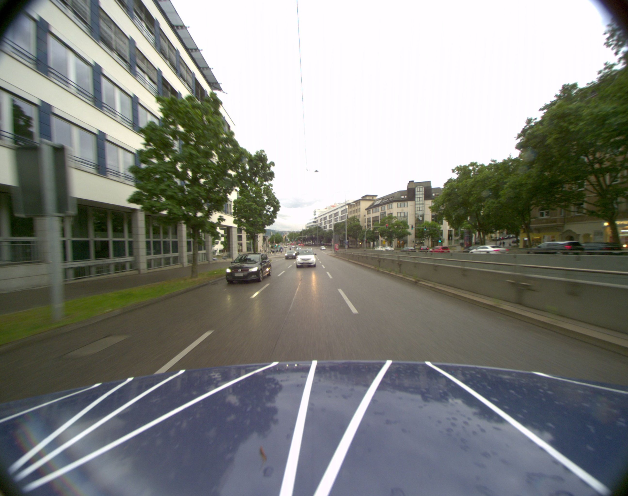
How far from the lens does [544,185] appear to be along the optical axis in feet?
74.3

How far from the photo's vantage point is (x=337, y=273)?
1398 centimetres

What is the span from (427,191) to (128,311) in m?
89.9

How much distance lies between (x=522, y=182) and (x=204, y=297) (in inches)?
1316

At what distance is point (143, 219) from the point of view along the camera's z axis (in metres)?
14.8

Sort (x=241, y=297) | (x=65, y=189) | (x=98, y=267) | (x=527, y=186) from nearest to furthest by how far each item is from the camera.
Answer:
(x=65, y=189) → (x=241, y=297) → (x=98, y=267) → (x=527, y=186)

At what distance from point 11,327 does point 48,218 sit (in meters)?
2.64

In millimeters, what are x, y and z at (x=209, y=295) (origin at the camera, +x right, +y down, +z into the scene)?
(-4017, 1726, 8392)

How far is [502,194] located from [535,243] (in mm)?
15387

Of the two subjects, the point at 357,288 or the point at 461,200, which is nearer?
the point at 357,288

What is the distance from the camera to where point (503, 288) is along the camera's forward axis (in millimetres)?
5214

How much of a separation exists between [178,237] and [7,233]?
12.5 m

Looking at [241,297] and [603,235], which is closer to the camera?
[241,297]

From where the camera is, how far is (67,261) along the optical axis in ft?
39.4

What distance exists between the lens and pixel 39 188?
475 cm

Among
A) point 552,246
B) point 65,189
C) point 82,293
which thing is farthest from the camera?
point 552,246

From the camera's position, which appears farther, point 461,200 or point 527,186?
point 461,200

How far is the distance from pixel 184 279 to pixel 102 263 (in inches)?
172

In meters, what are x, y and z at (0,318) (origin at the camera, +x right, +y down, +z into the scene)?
(-8.05, 1.74, 5.65)

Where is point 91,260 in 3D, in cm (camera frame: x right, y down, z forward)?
(-1352, 61, 1333)

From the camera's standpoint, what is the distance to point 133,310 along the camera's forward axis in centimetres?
620

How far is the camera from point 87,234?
13074mm

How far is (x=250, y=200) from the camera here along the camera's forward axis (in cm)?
2172
